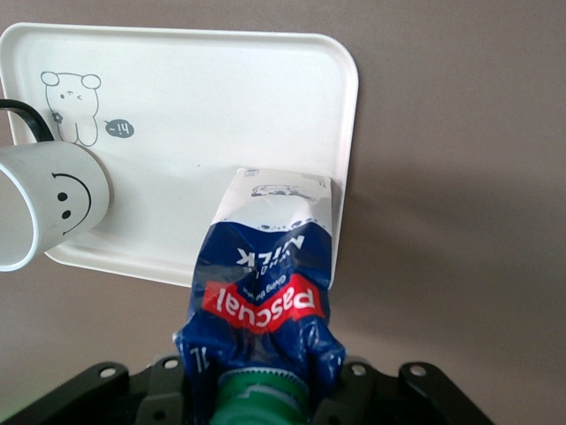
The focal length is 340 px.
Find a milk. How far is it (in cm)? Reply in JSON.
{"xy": [265, 275], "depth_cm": 12.9}
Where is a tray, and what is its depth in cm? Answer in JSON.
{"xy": [221, 106], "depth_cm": 27.5}
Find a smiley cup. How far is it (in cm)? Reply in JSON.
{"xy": [49, 208], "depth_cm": 25.2}
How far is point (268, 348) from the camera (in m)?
0.108
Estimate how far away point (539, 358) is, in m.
0.288
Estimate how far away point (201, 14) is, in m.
0.258
